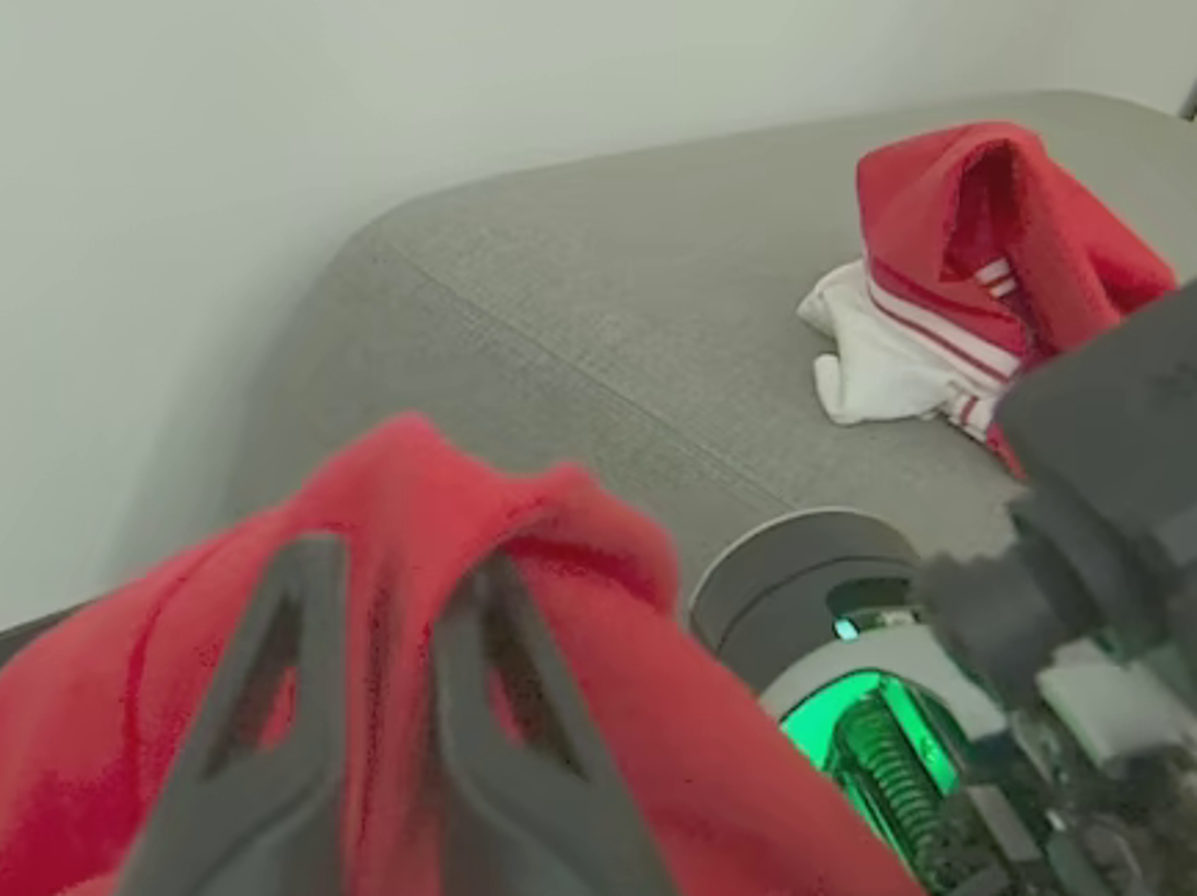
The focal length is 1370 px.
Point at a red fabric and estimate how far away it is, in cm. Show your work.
Location: (971, 206)
Edge pixels: (931, 310), (1066, 171)
Size in pixels = sqrt((1066 - 931)^2 + (310 - 171)^2) = 194 px
Physical size ≈ 7.3 cm
Distance from the camera = focal length * physical size / size in pixels = 1370 * 7.3 / 194 = 51.6 cm
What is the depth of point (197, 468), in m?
0.82
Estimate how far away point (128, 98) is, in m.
0.64
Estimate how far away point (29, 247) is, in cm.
64.6
